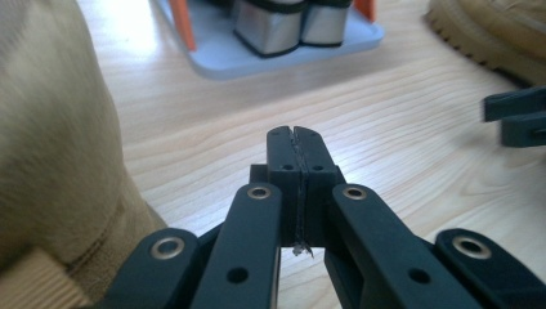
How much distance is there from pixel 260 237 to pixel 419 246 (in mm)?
33

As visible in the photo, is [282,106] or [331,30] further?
[331,30]

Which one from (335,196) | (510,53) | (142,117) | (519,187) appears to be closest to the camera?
(335,196)

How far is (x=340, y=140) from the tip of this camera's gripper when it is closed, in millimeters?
136

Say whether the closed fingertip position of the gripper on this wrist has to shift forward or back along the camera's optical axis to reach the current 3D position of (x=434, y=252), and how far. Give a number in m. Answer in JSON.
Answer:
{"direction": "back", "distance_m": 0.052}

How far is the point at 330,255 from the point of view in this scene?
8.0cm

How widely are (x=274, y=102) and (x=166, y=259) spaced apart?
20.7cm

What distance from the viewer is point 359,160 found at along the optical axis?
0.231 meters

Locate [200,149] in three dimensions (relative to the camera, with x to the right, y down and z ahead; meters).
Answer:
(-0.053, -0.003, 0.206)

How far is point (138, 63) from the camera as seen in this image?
24.6cm

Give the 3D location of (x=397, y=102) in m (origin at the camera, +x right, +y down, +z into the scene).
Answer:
(0.127, -0.054, 0.285)

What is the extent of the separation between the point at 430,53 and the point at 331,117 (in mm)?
210

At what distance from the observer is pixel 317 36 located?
0.282 m

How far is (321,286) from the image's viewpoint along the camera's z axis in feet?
0.548

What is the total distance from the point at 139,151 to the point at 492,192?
289 millimetres

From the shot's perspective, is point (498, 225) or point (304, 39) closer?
point (498, 225)

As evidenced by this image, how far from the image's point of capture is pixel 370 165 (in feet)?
0.754

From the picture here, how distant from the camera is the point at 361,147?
0.239 metres

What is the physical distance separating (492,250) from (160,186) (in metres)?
0.174

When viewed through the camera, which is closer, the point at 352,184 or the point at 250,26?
the point at 352,184

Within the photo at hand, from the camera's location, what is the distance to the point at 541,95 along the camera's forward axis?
0.233 metres

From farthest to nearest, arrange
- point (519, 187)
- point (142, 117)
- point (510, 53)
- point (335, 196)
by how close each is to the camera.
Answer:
point (510, 53) → point (519, 187) → point (142, 117) → point (335, 196)

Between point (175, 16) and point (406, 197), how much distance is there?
24.9 centimetres

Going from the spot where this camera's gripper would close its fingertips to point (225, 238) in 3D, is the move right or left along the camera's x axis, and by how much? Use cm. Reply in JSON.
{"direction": "left", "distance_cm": 2.0}

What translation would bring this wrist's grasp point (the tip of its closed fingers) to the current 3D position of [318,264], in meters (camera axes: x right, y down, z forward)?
(0.019, 0.067, 0.063)

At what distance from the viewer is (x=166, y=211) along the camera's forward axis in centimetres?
17.5

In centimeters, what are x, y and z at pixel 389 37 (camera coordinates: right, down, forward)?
(15.2, -15.2, 36.1)
